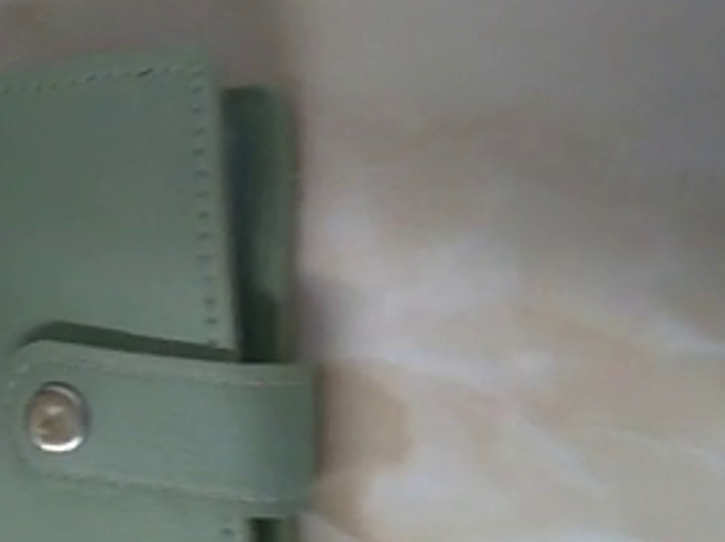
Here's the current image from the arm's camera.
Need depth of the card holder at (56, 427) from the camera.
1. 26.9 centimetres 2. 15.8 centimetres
2.
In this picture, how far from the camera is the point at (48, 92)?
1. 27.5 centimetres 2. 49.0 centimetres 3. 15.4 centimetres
3.
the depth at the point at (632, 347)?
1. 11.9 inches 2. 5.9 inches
2.
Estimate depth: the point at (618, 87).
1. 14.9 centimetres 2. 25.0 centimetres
1.
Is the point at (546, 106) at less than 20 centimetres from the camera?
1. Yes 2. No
1.
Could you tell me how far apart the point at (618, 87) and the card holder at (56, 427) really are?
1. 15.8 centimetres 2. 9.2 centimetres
2.
